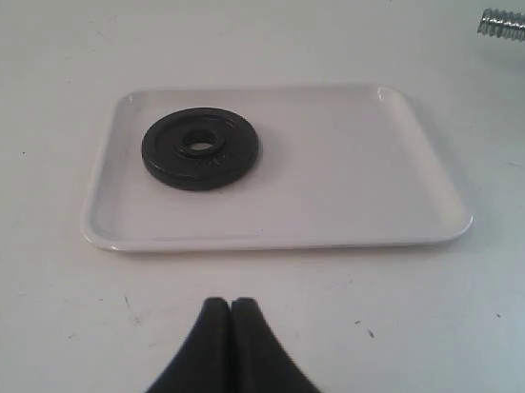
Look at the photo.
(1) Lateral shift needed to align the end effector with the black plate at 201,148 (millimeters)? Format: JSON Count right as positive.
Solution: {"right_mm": -19}
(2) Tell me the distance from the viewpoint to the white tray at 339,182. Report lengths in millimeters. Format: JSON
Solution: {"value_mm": 346}
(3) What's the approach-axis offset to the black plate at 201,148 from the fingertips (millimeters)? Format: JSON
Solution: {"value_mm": 261}
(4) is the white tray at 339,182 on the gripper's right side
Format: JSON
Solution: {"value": true}
